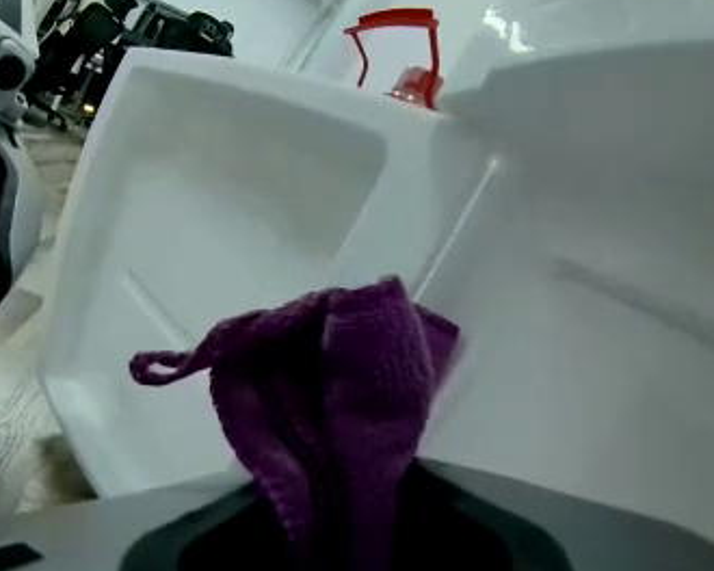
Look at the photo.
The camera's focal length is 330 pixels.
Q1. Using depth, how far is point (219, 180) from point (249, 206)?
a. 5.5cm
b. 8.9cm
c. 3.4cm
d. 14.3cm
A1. c. 3.4cm

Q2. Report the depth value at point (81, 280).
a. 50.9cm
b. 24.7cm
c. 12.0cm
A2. b. 24.7cm

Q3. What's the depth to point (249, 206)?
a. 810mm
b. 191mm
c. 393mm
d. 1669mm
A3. b. 191mm

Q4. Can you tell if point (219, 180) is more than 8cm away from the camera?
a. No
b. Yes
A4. b. Yes

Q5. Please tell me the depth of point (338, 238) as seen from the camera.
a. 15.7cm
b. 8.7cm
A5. a. 15.7cm

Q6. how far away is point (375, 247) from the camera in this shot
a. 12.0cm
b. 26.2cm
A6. a. 12.0cm

